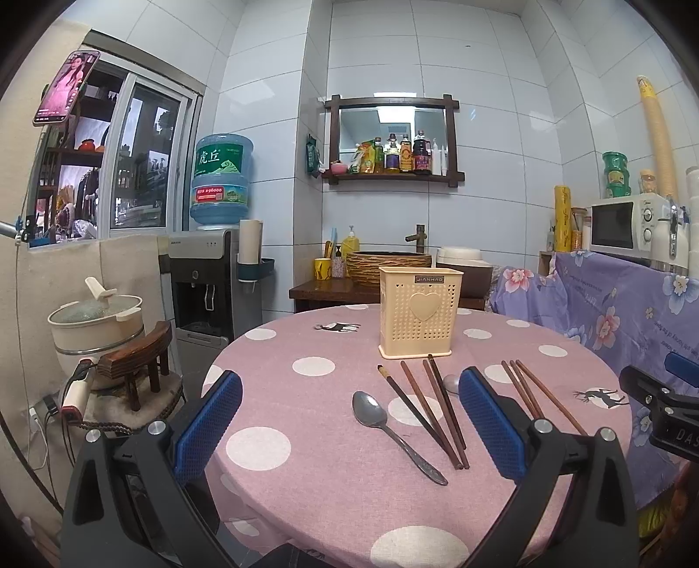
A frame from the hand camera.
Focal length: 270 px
Is it the case that the surface at [458, 350] lies farther from the camera than the surface at [321, 401]?
Options: No | Yes
=> Yes
Is the surface at [463, 102] less than 500 mm away from where the picture was taken?
Options: No | Yes
=> No
How far is the surface at [308, 158] away from the surface at [205, 169]?
Options: 499 mm | 816 mm | 305 mm | 186 mm
=> 499 mm
How far into the scene is the surface at [200, 255], counting from the camera?
Options: 1912 mm | 906 mm
=> 906 mm
Let me know the depth of the surface at [397, 140].
Options: 673 mm | 1281 mm | 2439 mm
=> 1281 mm
From this vantage point, how far off is the surface at [205, 169]?
Options: 456 mm | 882 mm | 122 mm | 236 mm
=> 882 mm
